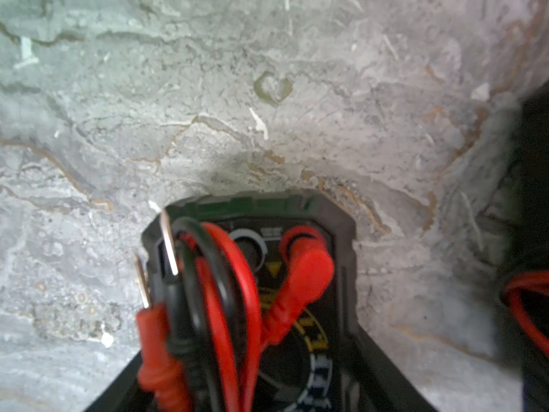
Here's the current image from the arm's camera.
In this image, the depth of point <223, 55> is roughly 0.089 m.
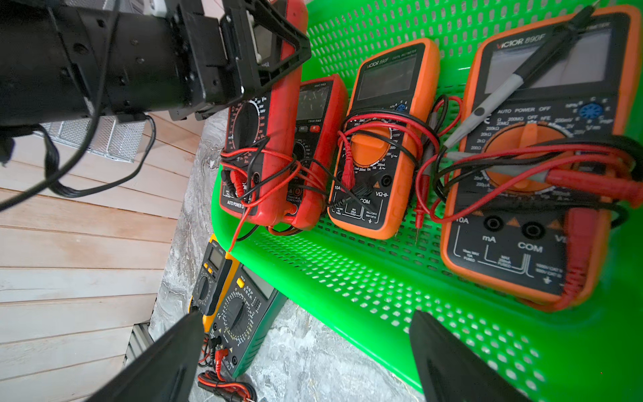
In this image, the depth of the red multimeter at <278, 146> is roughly 0.186 m.
